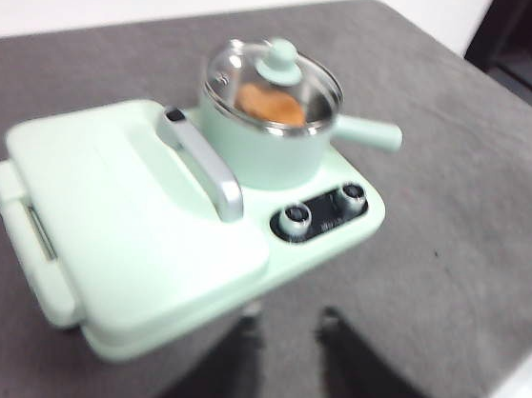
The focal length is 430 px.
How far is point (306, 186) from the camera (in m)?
0.512
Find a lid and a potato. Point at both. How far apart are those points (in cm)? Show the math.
Lid: at (281, 58), depth ≈ 44.1 cm
Potato: at (270, 104), depth ≈ 46.0 cm
Gap across the image ≈ 4.3 cm
Depth gap = 46.0 - 44.1 = 1.9 cm
Total distance = √(gap across the image² + depth gap²) = √(4.3² + 1.9²) = 4.7 cm
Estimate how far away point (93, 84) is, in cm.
63.0
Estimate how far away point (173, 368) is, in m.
0.397
